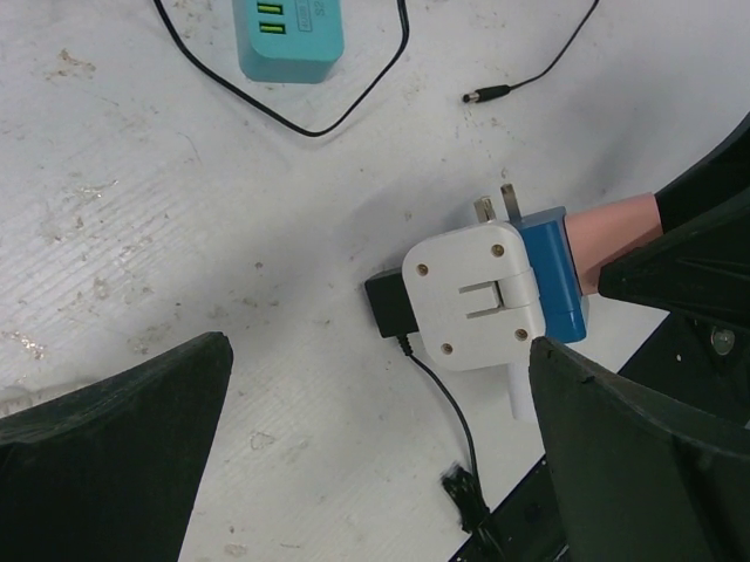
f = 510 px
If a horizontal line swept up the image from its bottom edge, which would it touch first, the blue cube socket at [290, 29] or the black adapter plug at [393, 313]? the black adapter plug
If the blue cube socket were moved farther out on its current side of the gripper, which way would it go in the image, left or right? left
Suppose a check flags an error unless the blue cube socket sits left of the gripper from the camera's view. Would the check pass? yes
